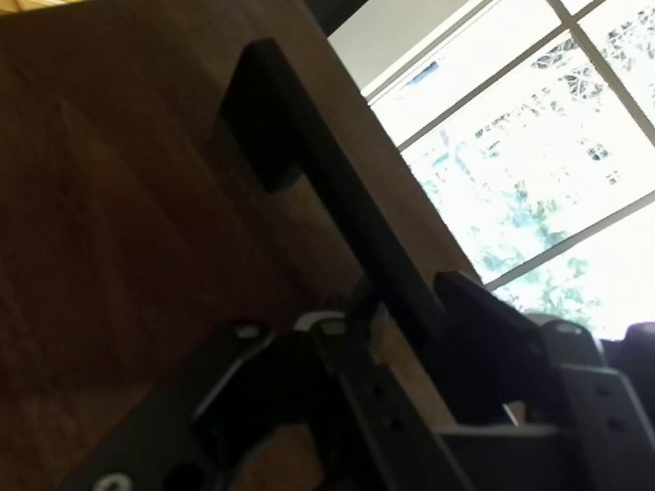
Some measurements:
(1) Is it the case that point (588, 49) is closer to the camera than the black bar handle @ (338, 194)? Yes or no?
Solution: No
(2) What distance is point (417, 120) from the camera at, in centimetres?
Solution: 311.7 centimetres
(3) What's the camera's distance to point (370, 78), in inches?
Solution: 119.2 inches
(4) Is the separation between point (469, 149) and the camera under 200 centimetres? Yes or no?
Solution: No
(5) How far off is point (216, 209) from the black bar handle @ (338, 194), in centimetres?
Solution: 3.5 centimetres
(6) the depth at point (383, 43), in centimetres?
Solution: 295.4 centimetres
